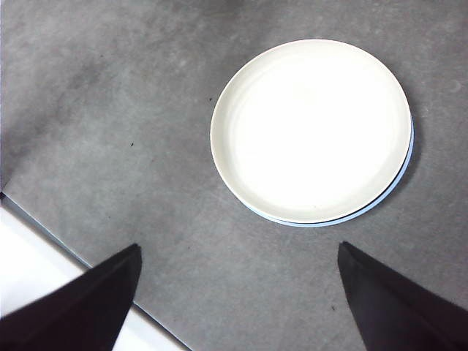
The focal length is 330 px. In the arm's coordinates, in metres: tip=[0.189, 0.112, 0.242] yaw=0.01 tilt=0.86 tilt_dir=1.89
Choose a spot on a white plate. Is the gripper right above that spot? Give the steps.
White plate: at (311, 128)
Spot straight below the gripper: (316, 299)
Offset right in the picture ~ 0.012 m
Offset up in the picture ~ 0.179 m
Picture right, in the arm's axes = (cos(yaw), sin(yaw)) = (cos(0.01), sin(0.01)) = (1.000, 0.010)
Picture up, in the arm's axes = (-sin(yaw), cos(yaw)) = (-0.010, 1.000)
Move = offset right * picture right + offset up * picture up = 0.012 * (1.000, 0.010) + 0.179 * (-0.010, 1.000) = (0.010, 0.179) m
Goal = tip + move = (0.189, 0.112) + (0.010, 0.179) = (0.199, 0.291) m
Length of the move = sqrt(0.010**2 + 0.179**2) = 0.179 m
Lined up (within 0.02 m)? 0.179 >= 0.02, so no
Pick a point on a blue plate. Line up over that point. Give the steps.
Blue plate: at (355, 215)
Spot straight below the gripper: (316, 299)
Offset right in the picture ~ 0.045 m
Offset up in the picture ~ 0.073 m
Picture right, in the arm's axes = (cos(yaw), sin(yaw)) = (cos(0.01), sin(0.01)) = (1.000, 0.010)
Picture up, in the arm's axes = (-sin(yaw), cos(yaw)) = (-0.010, 1.000)
Move = offset right * picture right + offset up * picture up = 0.045 * (1.000, 0.010) + 0.073 * (-0.010, 1.000) = (0.044, 0.073) m
Goal = tip + move = (0.189, 0.112) + (0.044, 0.073) = (0.233, 0.185) m
Length of the move = sqrt(0.044**2 + 0.073**2) = 0.085 m
Lined up already (within 0.02 m)? 0.085 >= 0.02, so no
